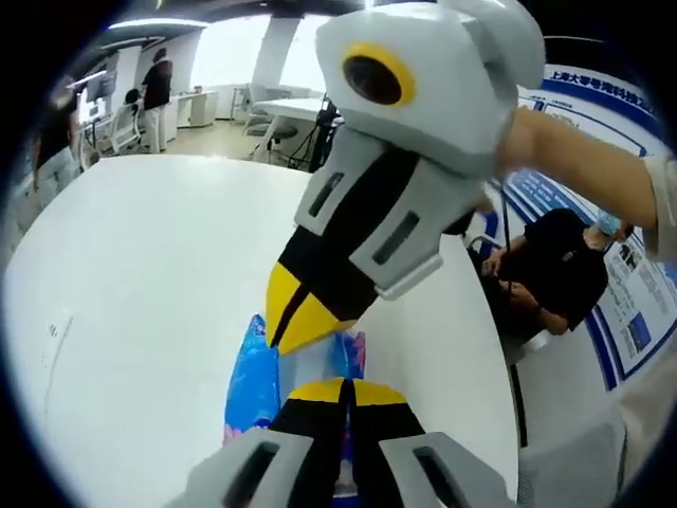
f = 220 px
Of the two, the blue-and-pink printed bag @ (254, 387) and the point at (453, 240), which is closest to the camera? The blue-and-pink printed bag @ (254, 387).
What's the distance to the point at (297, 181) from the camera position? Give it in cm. 40 cm.
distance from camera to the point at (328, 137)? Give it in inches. 23 in.
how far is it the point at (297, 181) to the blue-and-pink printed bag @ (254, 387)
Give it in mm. 386 mm.
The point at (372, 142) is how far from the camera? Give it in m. 0.09 m.
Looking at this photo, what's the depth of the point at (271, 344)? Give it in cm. 12 cm.
